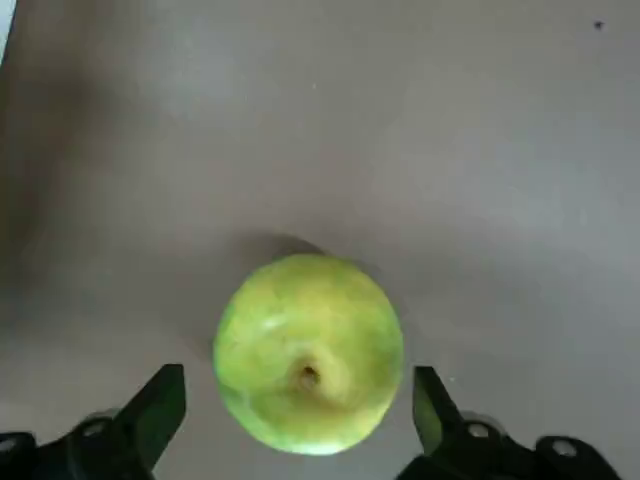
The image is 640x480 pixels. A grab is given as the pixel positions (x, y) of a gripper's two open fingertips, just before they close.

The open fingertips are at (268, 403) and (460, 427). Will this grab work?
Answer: No

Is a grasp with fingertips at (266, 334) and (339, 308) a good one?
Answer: No

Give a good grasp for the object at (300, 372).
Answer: [[205, 339], [412, 340]]

